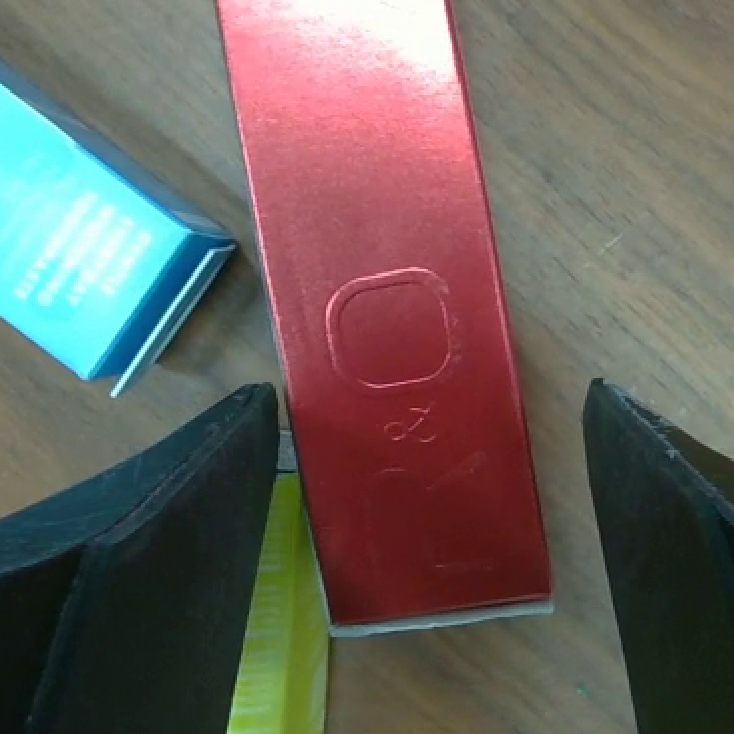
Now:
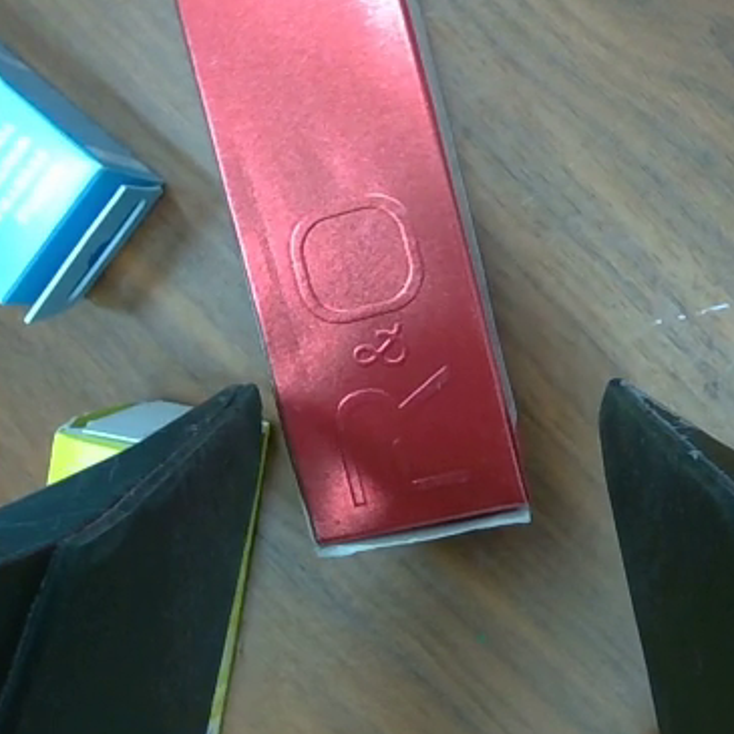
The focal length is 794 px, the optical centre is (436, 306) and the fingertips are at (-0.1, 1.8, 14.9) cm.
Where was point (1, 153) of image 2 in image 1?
[83, 223]
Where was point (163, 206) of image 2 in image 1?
[235, 264]
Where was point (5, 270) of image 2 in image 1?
[91, 342]
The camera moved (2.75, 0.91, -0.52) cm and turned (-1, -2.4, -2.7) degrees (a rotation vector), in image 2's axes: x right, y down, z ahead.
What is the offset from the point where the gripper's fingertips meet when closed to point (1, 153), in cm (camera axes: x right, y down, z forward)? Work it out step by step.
Match in image 1: (83, 223)
Lens distortion: small
With the camera's turn undone = (83, 223) rotated by (1, 2.4, 2.7) degrees = (126, 195)
Parallax in x = 126 - 1 = 125 px
Pixels from centre = 126 - 436 = -310 px
Depth = (focal length * move right - pixels from centre * move ahead) / parallax = (794 * 2.75 - (-310) * (-0.52)) / 125 = (2183.5 - 161.2) / 125 = 2022.3 / 125 = 16.2 cm
Right of the camera = (x - centre x) * depth / focal length = (1 - 436) * 16.2 / 794 = -8.9 cm
Down from the camera = (y - centre y) * depth / focal length = (153 - 306) * 16.2 / 794 = -3.1 cm
From the fingertips = (right, down, depth) - fingertips = (-8.9, -3.1, 16.2) - (-0.1, 1.8, 14.9) = (-8.8, -4.9, 1.3) cm
Between the fingers? no
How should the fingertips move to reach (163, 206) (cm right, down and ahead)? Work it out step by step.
Match in image 1: (235, 264)
Lens distortion: small
With the camera's turn undone = (235, 264) rotated by (1, 2.4, 2.7) degrees = (272, 242)
Parallax in x = 272 - 163 = 109 px
Pixels from centre = 272 - 436 = -164 px
Depth = (focal length * move right - pixels from centre * move ahead) / parallax = (794 * 2.75 - (-164) * (-0.52)) / 109 = (2183.5 - 85.28) / 109 = 2098.22 / 109 = 19.2 cm
Right of the camera = (x - centre x) * depth / focal length = (163 - 436) * 19.2 / 794 = -6.6 cm
Down from the camera = (y - centre y) * depth / focal length = (206 - 306) * 19.2 / 794 = -2.4 cm
From the fingertips = (right, down, depth) - fingertips = (-6.6, -2.4, 19.2) - (-0.1, 1.8, 14.9) = (-6.5, -4.2, 4.3) cm
Between the fingers? no
